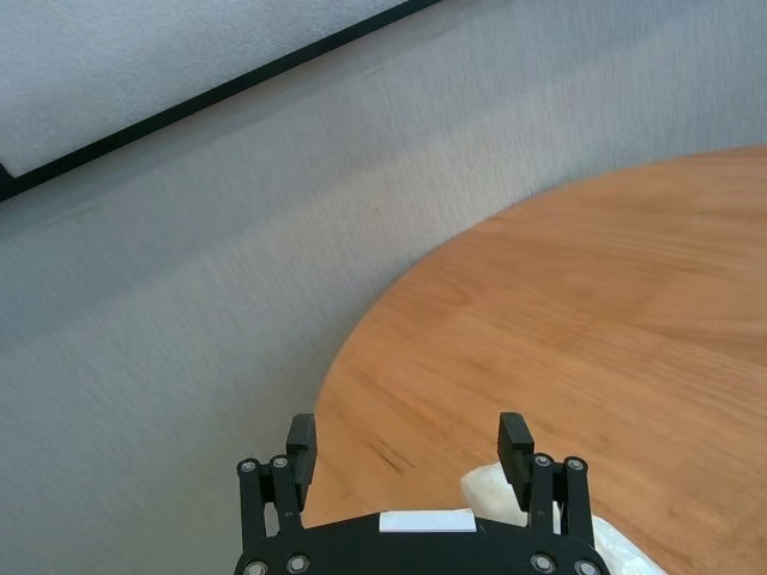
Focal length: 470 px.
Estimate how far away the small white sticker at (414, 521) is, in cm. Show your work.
Actual span ≈ 2.2 cm
Edges: (379, 521), (475, 521)
Span in pixels = 475 - 379 = 96 px
Depth = focal length × actual span / span in pixels = 470 × 2.2 / 96 = 10.8 cm
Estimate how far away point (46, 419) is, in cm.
47.8
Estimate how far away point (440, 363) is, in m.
0.392
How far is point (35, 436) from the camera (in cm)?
48.1
